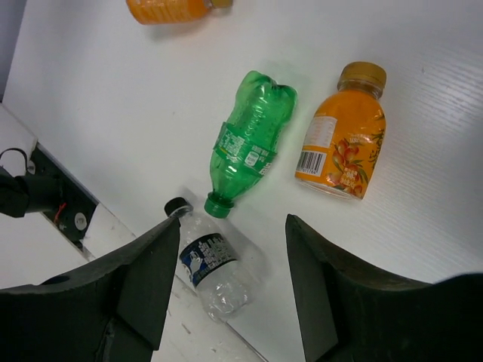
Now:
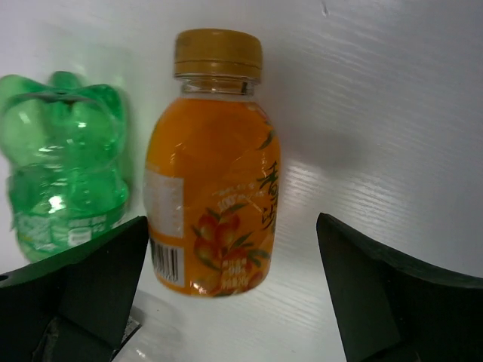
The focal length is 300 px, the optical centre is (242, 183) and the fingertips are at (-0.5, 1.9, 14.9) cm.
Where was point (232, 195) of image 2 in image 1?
[358, 136]
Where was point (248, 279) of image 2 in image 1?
[355, 185]
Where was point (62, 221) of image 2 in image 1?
[249, 144]
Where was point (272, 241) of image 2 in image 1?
[371, 174]
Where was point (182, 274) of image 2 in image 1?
[321, 168]
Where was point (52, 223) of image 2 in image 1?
[244, 143]
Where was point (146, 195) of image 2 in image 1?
[311, 129]
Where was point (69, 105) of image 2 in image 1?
[280, 87]
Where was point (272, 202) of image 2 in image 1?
[377, 149]
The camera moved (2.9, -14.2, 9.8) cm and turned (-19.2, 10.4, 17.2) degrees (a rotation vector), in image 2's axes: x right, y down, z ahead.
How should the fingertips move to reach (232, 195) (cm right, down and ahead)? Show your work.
Same point in image 1: (358, 136)
Lens distortion: small
Corrected for the turn = (358, 136) rotated by (19.2, -10.4, -17.2) degrees = (274, 1)
Parallax in y = 1 - 195 = -194 px
Pixels from centre = 1 - 183 = -182 px
Depth = (focal length · move down - pixels from centre · move ahead) / parallax = (300 · (-14.2) - (-182) · 9.8) / (-194) = (-4260 - (-1783.6)) / (-194) = -2476.4 / (-194) = 12.8 cm
Right of the camera = (x - centre x) · depth / focal length = (232 - 242) · 12.8 / 300 = -0.4 cm
Down from the camera = (y - centre y) · depth / focal length = (195 - 183) · 12.8 / 300 = 0.5 cm
From the fingertips = (right, down, depth) - fingertips = (-0.4, 0.5, 12.8) - (-0.5, 1.9, 14.9) = (0.1, -1.4, -2.1) cm
Between the fingers? no
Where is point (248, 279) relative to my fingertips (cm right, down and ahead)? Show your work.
Same point in image 1: (355, 185)
Lens distortion: small
Corrected for the turn = (355, 185) rotated by (19.2, -10.4, -17.2) degrees = (282, 57)
Parallax in y = 57 - 279 = -222 px
Pixels from centre = 57 - 183 = -126 px
Depth = (focal length · move down - pixels from centre · move ahead) / parallax = (300 · (-14.2) - (-126) · 9.8) / (-222) = (-4260 - (-1234.8)) / (-222) = -3025.2 / (-222) = 13.6 cm
Right of the camera = (x - centre x) · depth / focal length = (248 - 242) · 13.6 / 300 = 0.3 cm
Down from the camera = (y - centre y) · depth / focal length = (279 - 183) · 13.6 / 300 = 4.4 cm
From the fingertips = (right, down, depth) - fingertips = (0.3, 4.4, 13.6) - (-0.5, 1.9, 14.9) = (0.8, 2.5, -1.3) cm
Between the fingers? maybe
